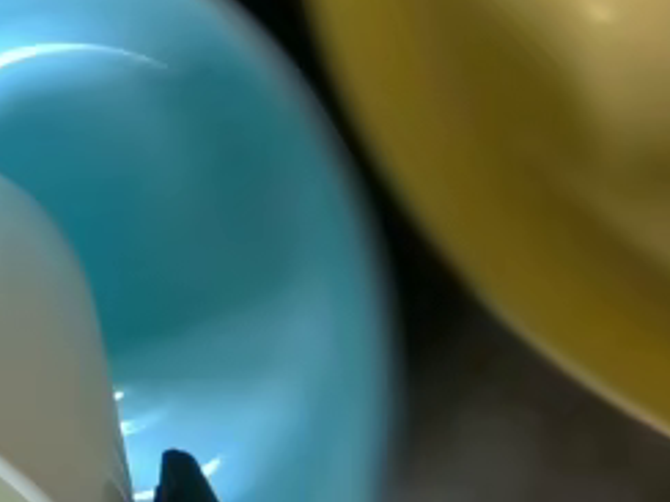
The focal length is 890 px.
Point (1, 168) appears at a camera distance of 0.152 metres.
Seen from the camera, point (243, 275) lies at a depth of 0.150 metres.
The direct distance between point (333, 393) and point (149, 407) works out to 0.035 metres.
